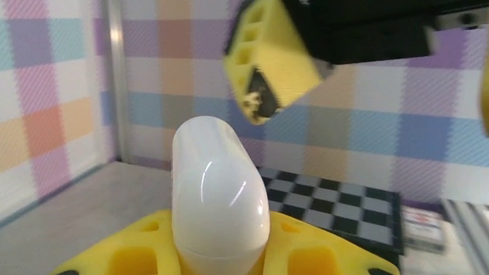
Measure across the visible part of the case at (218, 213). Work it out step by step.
True size ~ 2.1 cm
Edges: (171, 214), (269, 212)
Size in pixels = sqrt((269 - 171)**2 + (214 - 212)**2) = 98 px
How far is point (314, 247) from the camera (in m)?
0.068
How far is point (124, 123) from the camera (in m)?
0.860
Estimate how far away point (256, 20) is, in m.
0.167
